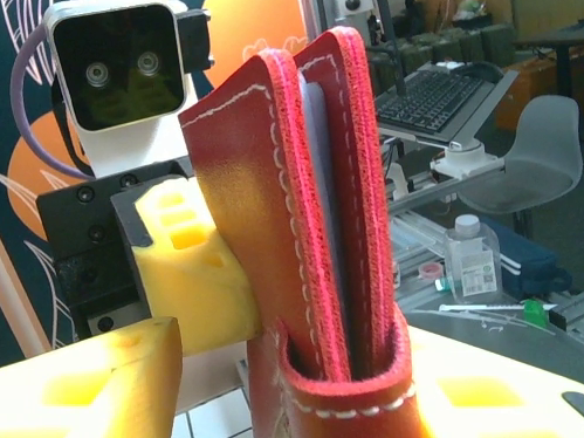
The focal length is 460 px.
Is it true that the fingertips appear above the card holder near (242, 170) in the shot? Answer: no
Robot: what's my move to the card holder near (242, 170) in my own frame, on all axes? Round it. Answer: left 1cm, up 4cm, forward 0cm
